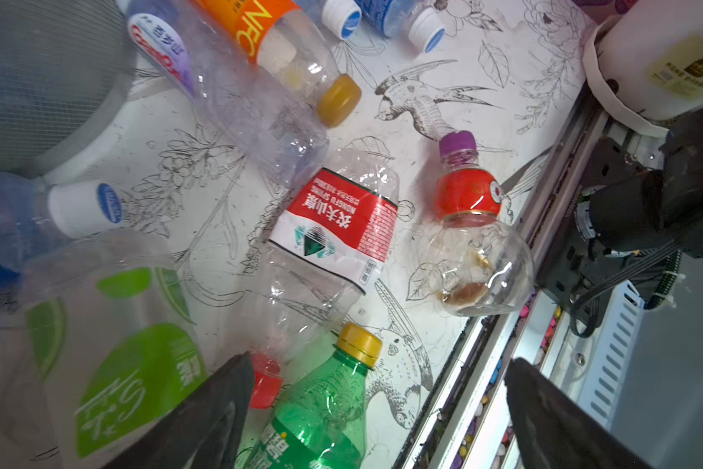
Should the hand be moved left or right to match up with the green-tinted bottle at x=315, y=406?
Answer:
Left!
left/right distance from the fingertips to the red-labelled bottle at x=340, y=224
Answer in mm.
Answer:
It comes to 28 mm to the left.
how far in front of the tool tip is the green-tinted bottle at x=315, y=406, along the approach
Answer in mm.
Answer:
Approximately 39 mm.
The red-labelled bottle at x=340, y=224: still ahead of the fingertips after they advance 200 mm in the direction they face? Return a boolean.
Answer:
false
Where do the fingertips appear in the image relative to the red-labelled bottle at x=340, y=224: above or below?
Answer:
In the image, the fingertips are below the red-labelled bottle at x=340, y=224.
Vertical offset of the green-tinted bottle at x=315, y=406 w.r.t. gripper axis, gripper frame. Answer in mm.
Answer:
Shift 84 mm down to line up.
